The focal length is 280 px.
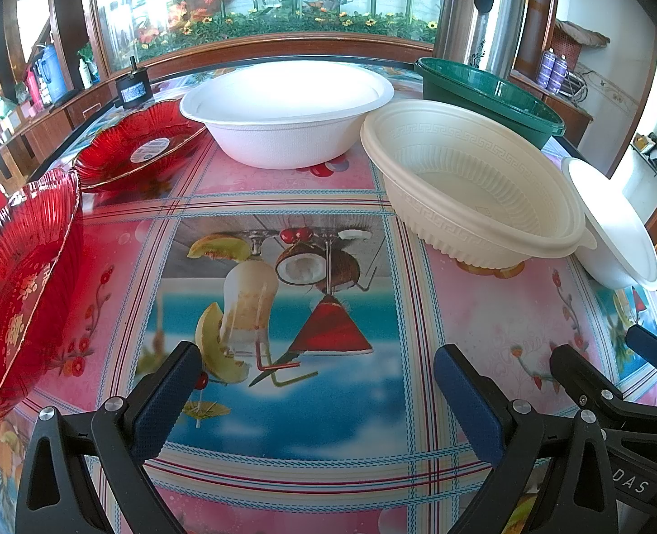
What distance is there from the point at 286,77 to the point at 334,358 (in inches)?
9.22

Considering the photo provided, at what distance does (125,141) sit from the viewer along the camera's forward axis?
21.8 centimetres

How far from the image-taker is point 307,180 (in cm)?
18.1

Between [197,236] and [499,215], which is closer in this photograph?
[197,236]

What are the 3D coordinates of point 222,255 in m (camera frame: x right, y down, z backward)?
(-0.057, -0.006, -0.143)

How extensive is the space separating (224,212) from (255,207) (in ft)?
0.07

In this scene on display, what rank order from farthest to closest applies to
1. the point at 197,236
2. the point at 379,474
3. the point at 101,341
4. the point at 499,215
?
the point at 499,215 > the point at 197,236 > the point at 101,341 > the point at 379,474

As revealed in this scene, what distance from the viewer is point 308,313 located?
126 millimetres

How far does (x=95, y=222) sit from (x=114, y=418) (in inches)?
6.98

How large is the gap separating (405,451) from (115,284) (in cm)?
17.2

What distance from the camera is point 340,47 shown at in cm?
84.5

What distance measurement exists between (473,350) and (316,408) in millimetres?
77

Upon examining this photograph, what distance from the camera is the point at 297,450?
0.09 meters

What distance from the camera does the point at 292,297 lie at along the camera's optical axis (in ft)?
0.43

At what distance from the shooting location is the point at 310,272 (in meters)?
0.14

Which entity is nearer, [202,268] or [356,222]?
[202,268]

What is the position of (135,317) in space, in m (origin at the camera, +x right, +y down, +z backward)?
(-0.100, 0.026, -0.118)

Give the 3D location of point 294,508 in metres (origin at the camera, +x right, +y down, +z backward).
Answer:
(-0.012, 0.091, -0.075)

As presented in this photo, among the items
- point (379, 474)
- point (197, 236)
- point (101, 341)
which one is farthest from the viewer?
point (197, 236)

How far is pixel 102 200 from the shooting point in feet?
0.57

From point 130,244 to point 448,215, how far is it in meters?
0.18

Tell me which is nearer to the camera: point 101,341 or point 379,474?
point 379,474

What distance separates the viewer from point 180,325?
11.8 centimetres
